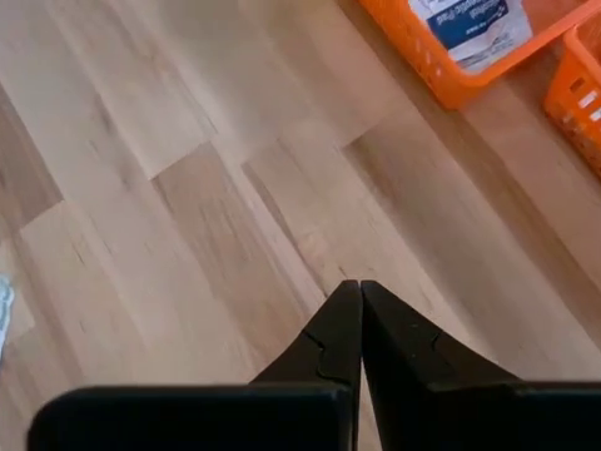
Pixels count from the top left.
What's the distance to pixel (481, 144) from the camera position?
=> 19.4 cm
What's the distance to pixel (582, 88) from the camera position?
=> 14.7 cm
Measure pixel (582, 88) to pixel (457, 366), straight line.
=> 14.1 cm
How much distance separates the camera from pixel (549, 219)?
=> 18.5 cm
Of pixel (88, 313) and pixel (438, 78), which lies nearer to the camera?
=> pixel (438, 78)
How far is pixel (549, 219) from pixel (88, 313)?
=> 23.3 cm
